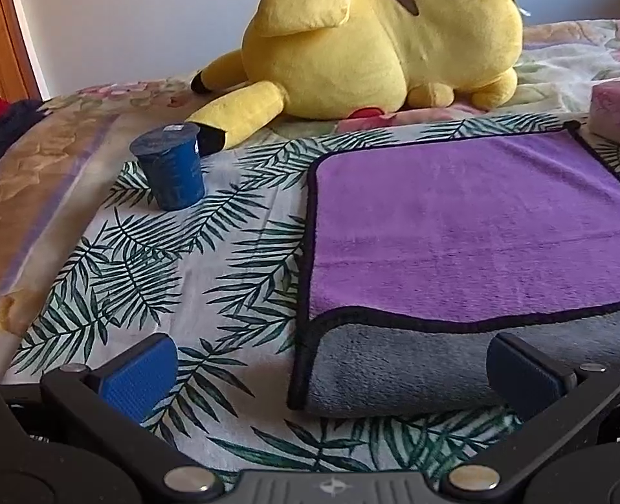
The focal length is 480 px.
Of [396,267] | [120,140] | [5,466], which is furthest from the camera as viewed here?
[120,140]

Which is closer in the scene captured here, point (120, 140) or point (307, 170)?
point (307, 170)

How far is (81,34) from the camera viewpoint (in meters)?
1.504

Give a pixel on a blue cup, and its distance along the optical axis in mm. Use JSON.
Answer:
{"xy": [173, 166], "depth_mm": 418}

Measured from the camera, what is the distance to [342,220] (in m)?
0.381

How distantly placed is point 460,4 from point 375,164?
0.281 m

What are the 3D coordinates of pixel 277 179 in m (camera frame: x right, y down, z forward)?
(-0.031, -0.069, 0.458)

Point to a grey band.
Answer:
(461, 361)

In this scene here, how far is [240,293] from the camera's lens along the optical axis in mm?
336

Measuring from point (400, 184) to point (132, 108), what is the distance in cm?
53.0

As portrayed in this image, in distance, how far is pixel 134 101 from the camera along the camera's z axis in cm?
77.6

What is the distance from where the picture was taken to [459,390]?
22.3cm

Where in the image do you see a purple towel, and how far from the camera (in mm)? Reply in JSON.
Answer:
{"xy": [487, 225], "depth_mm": 348}

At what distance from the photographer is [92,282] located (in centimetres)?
36.8

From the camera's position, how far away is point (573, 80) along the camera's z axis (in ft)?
2.151

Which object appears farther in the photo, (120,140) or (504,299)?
(120,140)

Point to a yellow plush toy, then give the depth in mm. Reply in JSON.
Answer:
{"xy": [383, 43], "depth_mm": 561}

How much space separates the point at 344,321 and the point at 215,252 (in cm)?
16.2

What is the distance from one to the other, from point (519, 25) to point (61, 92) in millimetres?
1696

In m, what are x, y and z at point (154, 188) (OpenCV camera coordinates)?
(-0.146, -0.058, 0.434)

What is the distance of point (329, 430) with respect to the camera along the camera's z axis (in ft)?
0.779
